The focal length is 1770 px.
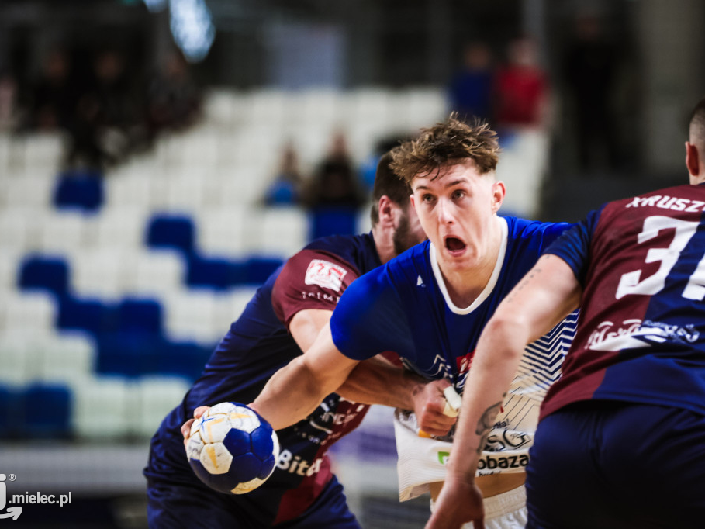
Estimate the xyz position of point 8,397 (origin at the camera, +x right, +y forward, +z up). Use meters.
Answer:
(-3.05, 15.65, -1.18)

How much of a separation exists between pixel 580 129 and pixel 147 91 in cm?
544

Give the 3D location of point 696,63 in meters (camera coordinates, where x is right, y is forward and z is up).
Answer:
(4.66, 24.07, 2.73)

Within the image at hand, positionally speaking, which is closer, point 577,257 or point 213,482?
point 577,257

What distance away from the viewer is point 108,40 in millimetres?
27639

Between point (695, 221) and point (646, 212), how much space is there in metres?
0.17

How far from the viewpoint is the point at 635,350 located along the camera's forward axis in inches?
170

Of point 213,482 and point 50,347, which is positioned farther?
point 50,347

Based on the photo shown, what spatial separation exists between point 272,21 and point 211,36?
1.03 m

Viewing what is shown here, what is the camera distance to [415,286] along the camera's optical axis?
223 inches

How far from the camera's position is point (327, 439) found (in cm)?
709

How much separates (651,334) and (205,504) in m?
2.96

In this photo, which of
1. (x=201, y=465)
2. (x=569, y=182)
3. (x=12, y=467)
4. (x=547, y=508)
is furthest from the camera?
(x=569, y=182)

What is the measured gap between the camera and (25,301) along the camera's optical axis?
17487mm

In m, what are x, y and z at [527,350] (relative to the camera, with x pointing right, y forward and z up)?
(0.57, 5.81, -0.28)

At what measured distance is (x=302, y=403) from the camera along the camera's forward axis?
6026 mm

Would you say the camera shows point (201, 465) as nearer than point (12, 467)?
Yes

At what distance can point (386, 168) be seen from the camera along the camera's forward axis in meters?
7.11

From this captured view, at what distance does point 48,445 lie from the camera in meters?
15.3

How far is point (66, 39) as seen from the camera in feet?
90.9

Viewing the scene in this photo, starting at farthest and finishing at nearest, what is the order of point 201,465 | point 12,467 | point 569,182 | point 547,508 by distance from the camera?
1. point 569,182
2. point 12,467
3. point 201,465
4. point 547,508

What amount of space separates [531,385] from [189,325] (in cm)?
1128

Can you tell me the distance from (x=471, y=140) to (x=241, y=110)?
17993 millimetres
